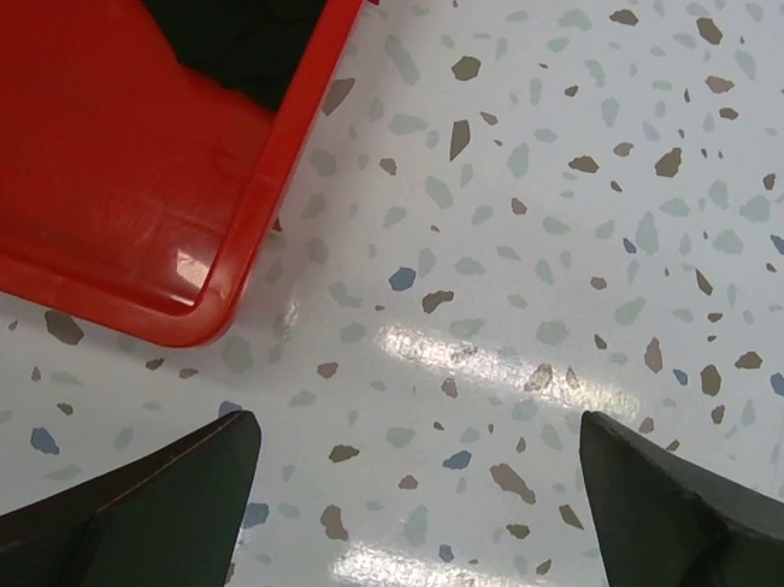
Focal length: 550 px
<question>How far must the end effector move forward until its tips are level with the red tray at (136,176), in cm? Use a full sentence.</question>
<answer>Looking down the gripper's axis, the fingertips are behind the red tray at (136,176) by 16.8 centimetres.</answer>
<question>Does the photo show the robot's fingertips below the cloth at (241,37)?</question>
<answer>Yes.</answer>
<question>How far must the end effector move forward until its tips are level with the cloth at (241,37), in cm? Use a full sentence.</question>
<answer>Looking down the gripper's axis, the fingertips are behind the cloth at (241,37) by 21.6 centimetres.</answer>
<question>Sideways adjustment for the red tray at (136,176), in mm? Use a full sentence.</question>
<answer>The left-right offset of the red tray at (136,176) with respect to the end effector is 150 millimetres left.</answer>
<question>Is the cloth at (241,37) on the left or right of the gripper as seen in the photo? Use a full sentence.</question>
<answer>The cloth at (241,37) lies to the gripper's left.</answer>
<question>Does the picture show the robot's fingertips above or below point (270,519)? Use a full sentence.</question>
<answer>In the picture, the robot's fingertips are above point (270,519).</answer>
